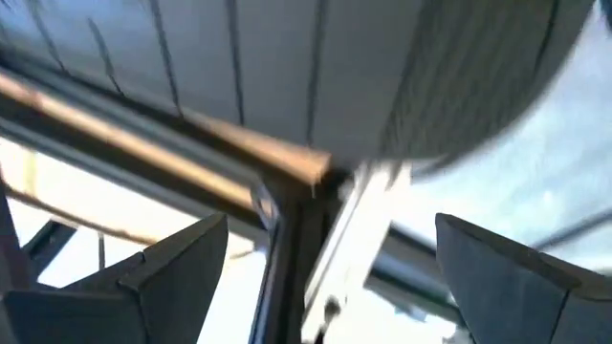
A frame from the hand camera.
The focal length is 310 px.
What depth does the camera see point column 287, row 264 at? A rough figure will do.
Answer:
From the lens, point column 287, row 264 is about 18 cm away.
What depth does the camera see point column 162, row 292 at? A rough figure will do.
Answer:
From the lens, point column 162, row 292 is about 7 cm away.
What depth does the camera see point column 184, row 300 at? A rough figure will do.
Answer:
From the lens, point column 184, row 300 is about 7 cm away.
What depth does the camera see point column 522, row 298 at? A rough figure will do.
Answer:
From the lens, point column 522, row 298 is about 7 cm away.
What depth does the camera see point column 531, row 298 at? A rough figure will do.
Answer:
From the lens, point column 531, row 298 is about 7 cm away.
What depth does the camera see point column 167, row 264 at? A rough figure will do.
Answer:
From the lens, point column 167, row 264 is about 7 cm away.
